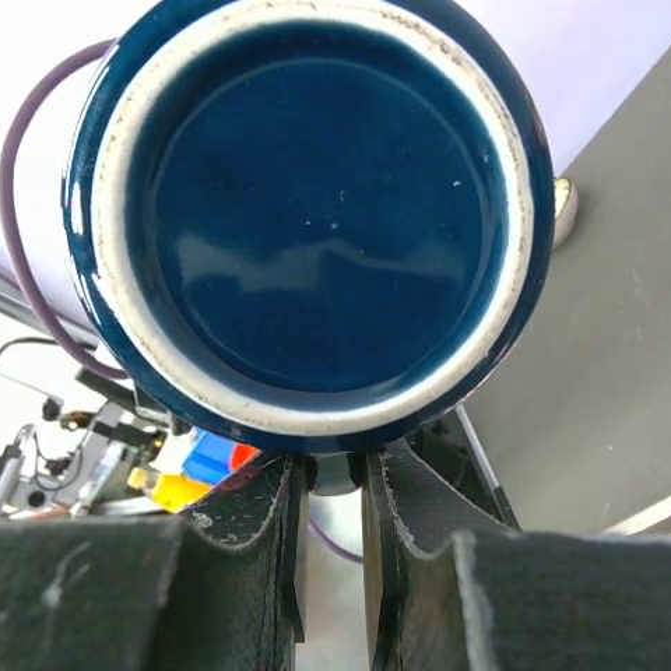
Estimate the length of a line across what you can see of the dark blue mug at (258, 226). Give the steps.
Real span ≈ 7.8 cm
Edge pixels: (66, 226), (552, 226)
Span in the image = 552 − 66 = 486 px
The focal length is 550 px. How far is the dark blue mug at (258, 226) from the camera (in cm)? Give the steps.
Depth = focal length × real span ÷ span in the image = 550 × 7.8 ÷ 486 = 8.8 cm
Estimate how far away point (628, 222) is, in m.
0.54
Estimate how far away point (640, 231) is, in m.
0.52
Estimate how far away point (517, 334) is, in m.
0.10
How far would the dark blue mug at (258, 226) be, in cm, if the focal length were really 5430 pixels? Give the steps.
Depth = focal length × real span ÷ span in the image = 5430 × 7.8 ÷ 486 = 87.1 cm
